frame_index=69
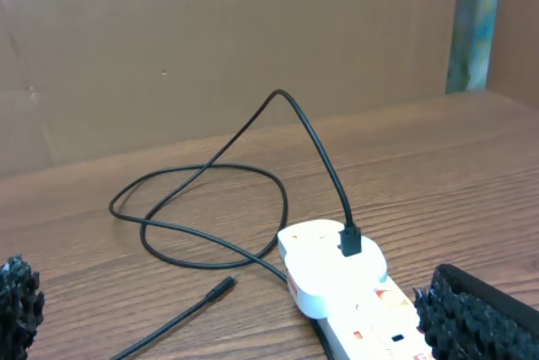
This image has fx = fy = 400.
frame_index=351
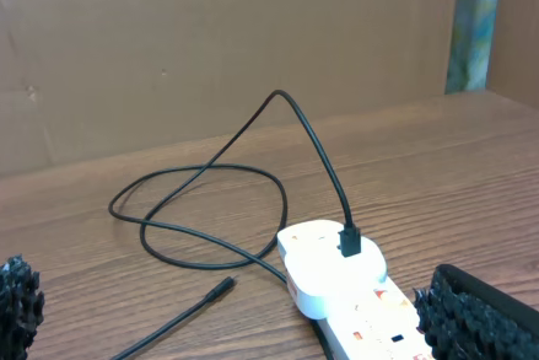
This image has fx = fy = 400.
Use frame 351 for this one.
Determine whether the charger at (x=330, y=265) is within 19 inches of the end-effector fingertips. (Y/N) Y.
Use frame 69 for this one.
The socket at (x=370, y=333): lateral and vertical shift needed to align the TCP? Lining up the fingers on the socket at (x=370, y=333) means moving them 3.4 inches to the right and 5.9 inches down.
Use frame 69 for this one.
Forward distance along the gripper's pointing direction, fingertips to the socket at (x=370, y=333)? For the fingertips to be even with the socket at (x=370, y=333), the arm must advance 4.3 inches.
